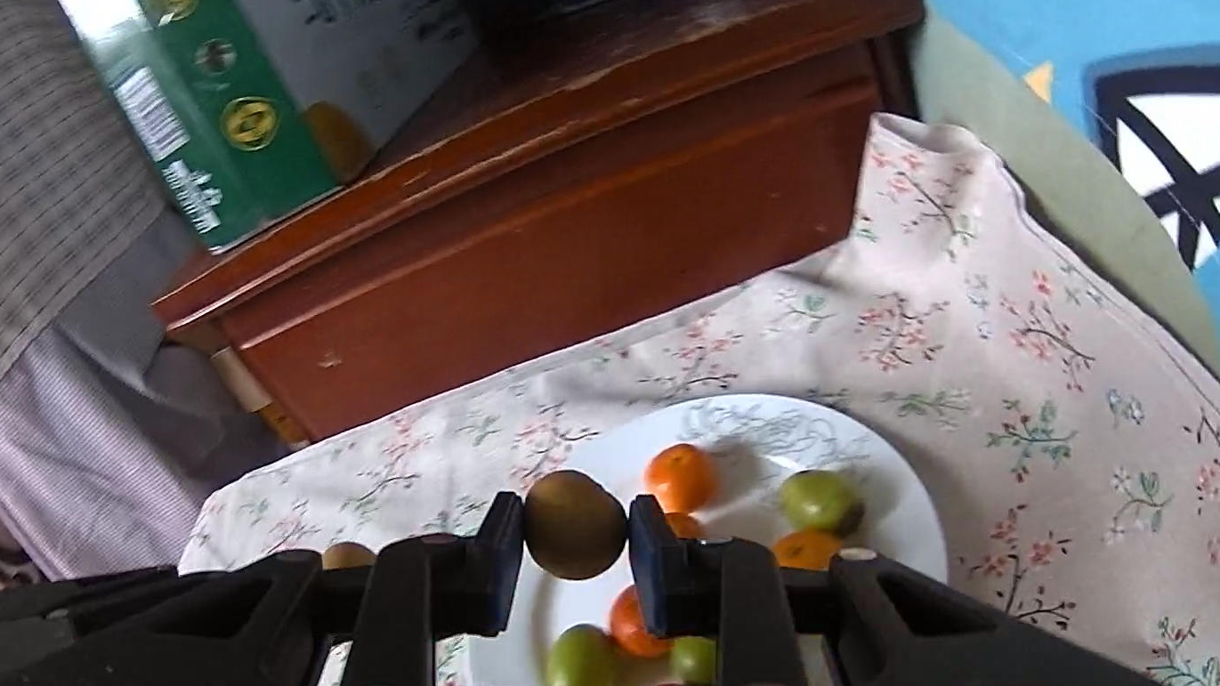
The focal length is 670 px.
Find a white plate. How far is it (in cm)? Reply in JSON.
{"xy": [761, 439], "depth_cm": 29.7}
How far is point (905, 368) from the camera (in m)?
0.30
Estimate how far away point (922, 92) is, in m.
0.30
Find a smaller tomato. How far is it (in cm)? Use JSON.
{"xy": [682, 480], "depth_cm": 27.8}
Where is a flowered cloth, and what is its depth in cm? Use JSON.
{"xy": [1107, 496], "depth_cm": 18.9}
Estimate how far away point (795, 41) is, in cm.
27.7
